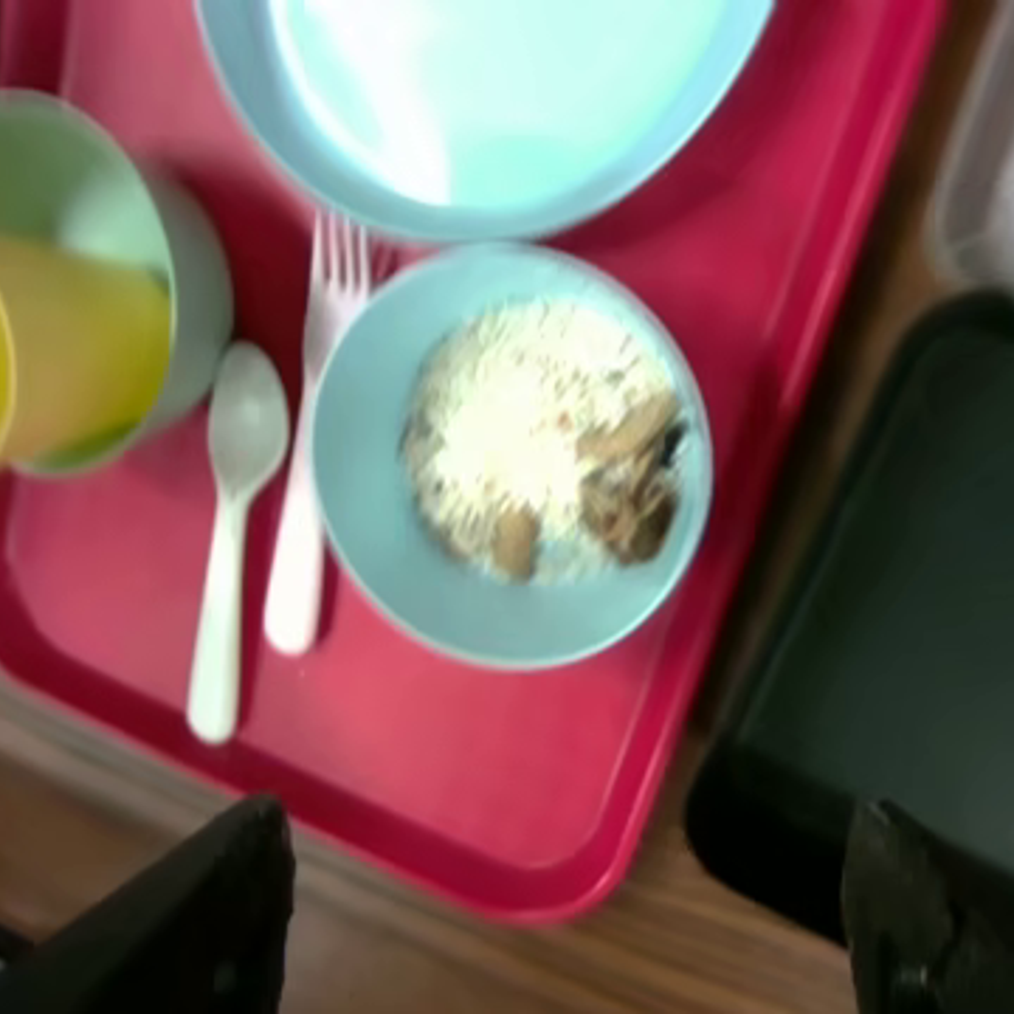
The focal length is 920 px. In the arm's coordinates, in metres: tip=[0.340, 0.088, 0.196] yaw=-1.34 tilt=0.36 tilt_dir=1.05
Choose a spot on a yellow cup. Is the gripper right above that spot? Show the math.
Yellow cup: pixel (63, 319)
Where the gripper would land: (736, 508)
Offset right in the picture ~ -0.192 m
Offset up in the picture ~ 0.055 m
Picture right, in the arm's axes = (cos(yaw), sin(yaw)) = (cos(-1.34), sin(-1.34)) = (0.229, -0.973)
Picture up, in the arm's axes = (-sin(yaw), cos(yaw)) = (0.973, 0.229)
Move = offset right * picture right + offset up * picture up = -0.192 * (0.229, -0.973) + 0.055 * (0.973, 0.229) = (0.010, 0.199) m
New position = tip + move = (0.340, 0.088) + (0.010, 0.199) = (0.350, 0.287) m
Distance to move = sqrt(0.010**2 + 0.199**2) = 0.199 m
Lined up (within 0.02 m)? 0.199 >= 0.02, so no
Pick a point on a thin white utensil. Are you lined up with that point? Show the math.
Thin white utensil: pixel (246, 426)
Where the gripper would land: (736, 508)
Offset right in the picture ~ -0.172 m
Offset up in the picture ~ 0.019 m
Picture right, in the arm's axes = (cos(yaw), sin(yaw)) = (cos(-1.34), sin(-1.34)) = (0.229, -0.973)
Picture up, in the arm's axes = (-sin(yaw), cos(yaw)) = (0.973, 0.229)
Move = offset right * picture right + offset up * picture up = -0.172 * (0.229, -0.973) + 0.019 * (0.973, 0.229) = (-0.021, 0.172) m
New position = tip + move = (0.340, 0.088) + (-0.021, 0.172) = (0.319, 0.260) m
Distance to move = sqrt((-0.021)**2 + 0.172**2) = 0.173 m
Lined up (within 0.02 m)? 0.173 >= 0.02, so no
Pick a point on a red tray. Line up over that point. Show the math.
Red tray: pixel (471, 773)
Where the gripper would land: (736, 508)
Offset right in the picture ~ -0.093 m
Offset up in the picture ~ -0.108 m
Picture right, in the arm's axes = (cos(yaw), sin(yaw)) = (cos(-1.34), sin(-1.34)) = (0.229, -0.973)
Picture up, in the arm's axes = (-sin(yaw), cos(yaw)) = (0.973, 0.229)
Move = offset right * picture right + offset up * picture up = -0.093 * (0.229, -0.973) + (-0.108) * (0.973, 0.229) = (-0.126, 0.066) m
New position = tip + move = (0.340, 0.088) + (-0.126, 0.066) = (0.214, 0.154) m
Distance to move = sqrt((-0.126)**2 + 0.066**2) = 0.142 m
Lined up before the move (within 0.02 m)? 0.142 >= 0.02, so no
